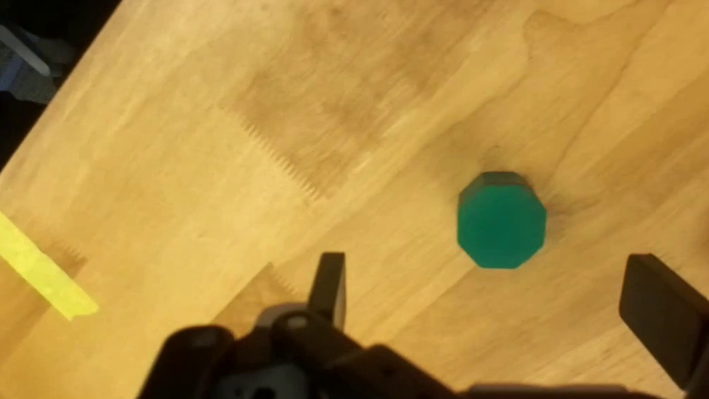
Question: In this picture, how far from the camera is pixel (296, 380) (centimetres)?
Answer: Approx. 10.9 centimetres

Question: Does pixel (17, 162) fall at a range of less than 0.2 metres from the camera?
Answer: No

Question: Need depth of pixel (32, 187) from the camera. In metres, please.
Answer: Approx. 0.315 metres

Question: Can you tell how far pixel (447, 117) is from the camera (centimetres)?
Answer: Approx. 25.1 centimetres

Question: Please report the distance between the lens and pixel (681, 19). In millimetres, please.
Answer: Approx. 219 millimetres

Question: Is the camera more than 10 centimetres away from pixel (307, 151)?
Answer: Yes

